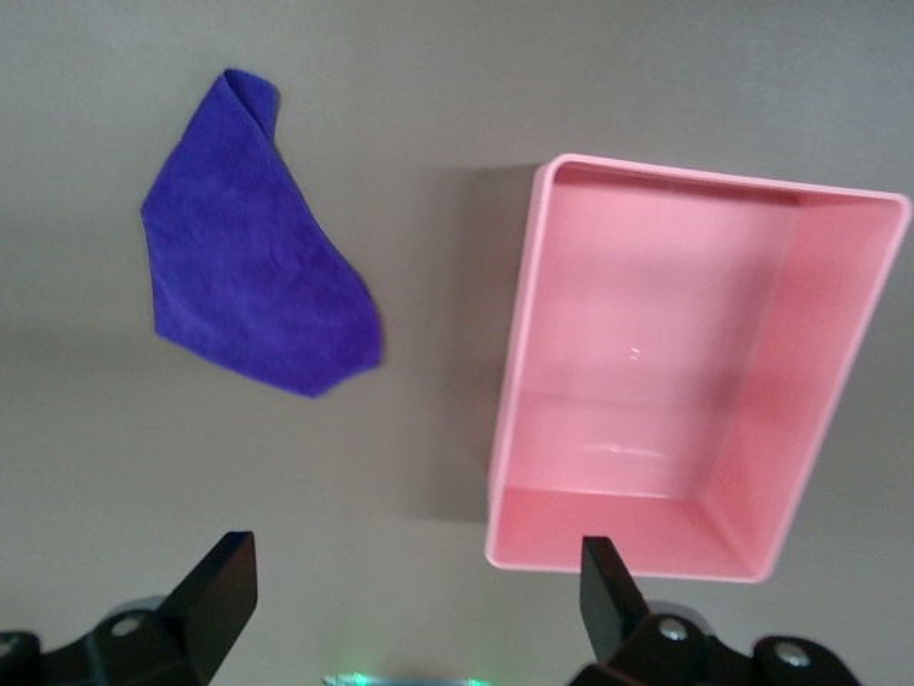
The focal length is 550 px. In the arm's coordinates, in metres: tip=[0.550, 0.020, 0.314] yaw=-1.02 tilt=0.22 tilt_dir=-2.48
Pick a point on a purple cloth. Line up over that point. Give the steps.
Purple cloth: pixel (256, 273)
Going straight down, the gripper lands at: (433, 292)
Gap right in the picture ≈ -0.145 m
Gap up in the picture ≈ 0.020 m
Picture right, in the arm's axes = (cos(yaw), sin(yaw)) = (cos(-1.02), sin(-1.02)) = (0.523, -0.852)
Picture up, in the arm's axes = (-sin(yaw), cos(yaw)) = (0.852, 0.523)
Move = gap right * picture right + gap up * picture up = -0.145 * (0.523, -0.852) + 0.020 * (0.852, 0.523) = (-0.059, 0.134) m
Target = tip + move = (0.550, 0.020) + (-0.059, 0.134) = (0.491, 0.154) m
Length of the move = sqrt((-0.059)^2 + 0.134^2) = 0.146 m
Already lined up (within 0.02 m)? 0.146 >= 0.02, so no
